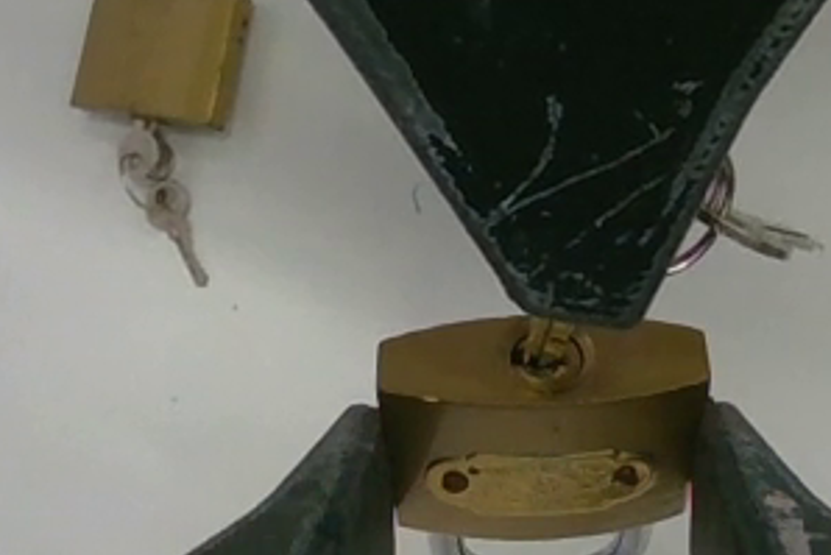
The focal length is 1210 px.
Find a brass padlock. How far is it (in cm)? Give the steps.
Position in the image: (539, 411)
Edges: (383, 429), (695, 429)
Size in pixels = 695 - 383 = 312 px
Real size ≈ 3.4 cm
Depth = focal length × real size / size in pixels = 1210 × 3.4 / 312 = 13.2 cm
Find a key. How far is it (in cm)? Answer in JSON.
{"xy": [171, 199], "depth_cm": 44.8}
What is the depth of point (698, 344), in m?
0.13
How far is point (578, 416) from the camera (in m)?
0.13
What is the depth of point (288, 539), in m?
0.10
